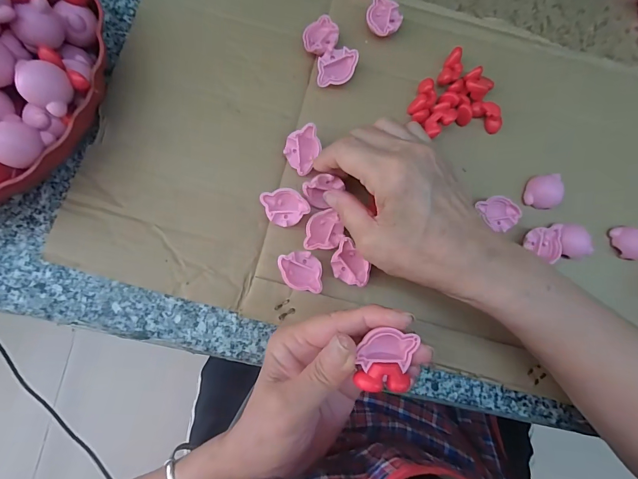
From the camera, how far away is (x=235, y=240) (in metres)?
0.26

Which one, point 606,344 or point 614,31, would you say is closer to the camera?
point 606,344

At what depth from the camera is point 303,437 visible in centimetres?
18.9

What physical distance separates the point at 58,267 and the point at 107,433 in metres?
1.08

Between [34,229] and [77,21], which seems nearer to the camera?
[77,21]

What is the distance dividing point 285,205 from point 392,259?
98 mm

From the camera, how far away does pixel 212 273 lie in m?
0.26

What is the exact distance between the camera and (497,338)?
0.855ft

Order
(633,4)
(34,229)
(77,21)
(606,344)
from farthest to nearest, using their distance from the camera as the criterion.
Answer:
(633,4) → (34,229) → (77,21) → (606,344)

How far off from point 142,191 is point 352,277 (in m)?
0.17

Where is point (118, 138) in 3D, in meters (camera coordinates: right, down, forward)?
(-0.156, -0.079, 0.264)

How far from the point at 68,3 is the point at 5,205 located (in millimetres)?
154

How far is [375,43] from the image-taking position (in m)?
0.28

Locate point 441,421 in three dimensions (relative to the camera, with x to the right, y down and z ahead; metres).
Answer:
(0.124, 0.185, 0.343)

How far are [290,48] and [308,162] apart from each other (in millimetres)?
103

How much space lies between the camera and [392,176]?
0.19 metres

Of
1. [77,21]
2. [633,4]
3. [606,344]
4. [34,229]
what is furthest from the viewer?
[633,4]

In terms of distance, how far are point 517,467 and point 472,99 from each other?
1.345 feet

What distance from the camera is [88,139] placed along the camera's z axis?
26.6cm

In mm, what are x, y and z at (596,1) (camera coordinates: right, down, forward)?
(255, -219, 311)

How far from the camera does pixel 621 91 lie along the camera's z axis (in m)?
0.30

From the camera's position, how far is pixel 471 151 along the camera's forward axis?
287mm
